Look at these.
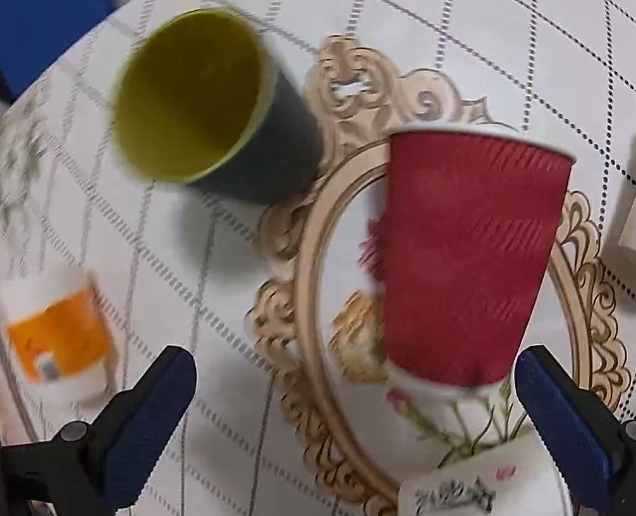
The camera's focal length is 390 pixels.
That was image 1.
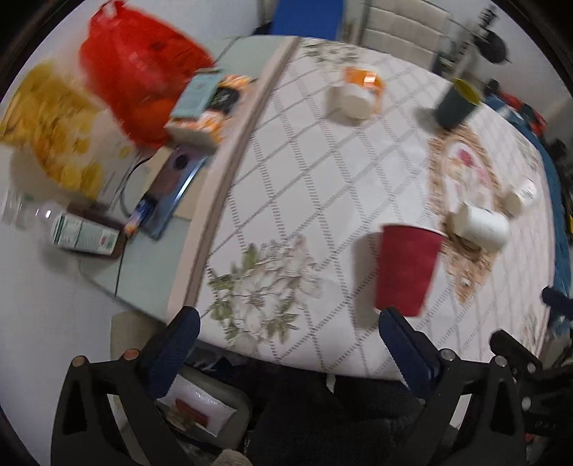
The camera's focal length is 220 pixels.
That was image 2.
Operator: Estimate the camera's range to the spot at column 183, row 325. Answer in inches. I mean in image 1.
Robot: 9.7
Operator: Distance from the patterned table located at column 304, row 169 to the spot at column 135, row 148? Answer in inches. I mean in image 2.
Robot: 12.8
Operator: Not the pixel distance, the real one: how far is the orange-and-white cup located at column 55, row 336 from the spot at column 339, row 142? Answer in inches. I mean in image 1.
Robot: 8.8
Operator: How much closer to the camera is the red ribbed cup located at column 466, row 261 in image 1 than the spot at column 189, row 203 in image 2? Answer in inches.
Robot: 6.8
